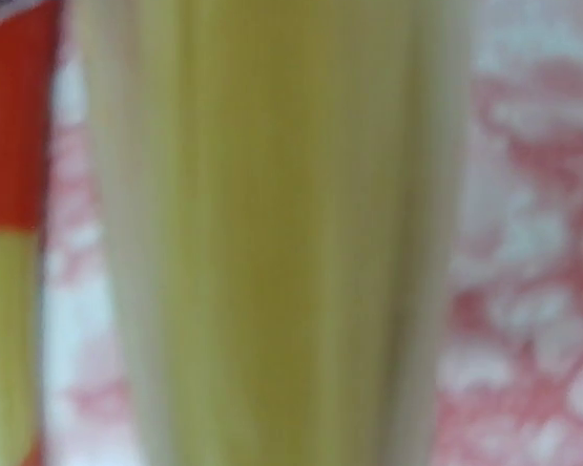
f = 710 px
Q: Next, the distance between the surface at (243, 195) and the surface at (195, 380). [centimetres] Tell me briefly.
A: Roughly 1.3 centimeters.
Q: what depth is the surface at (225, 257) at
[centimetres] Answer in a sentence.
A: That's 4.5 centimeters.
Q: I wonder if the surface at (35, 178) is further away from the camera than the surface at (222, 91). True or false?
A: True.
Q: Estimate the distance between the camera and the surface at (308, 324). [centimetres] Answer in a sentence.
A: I'd say 4.5 centimeters.
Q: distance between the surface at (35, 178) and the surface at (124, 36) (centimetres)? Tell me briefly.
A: ~22.1 centimeters
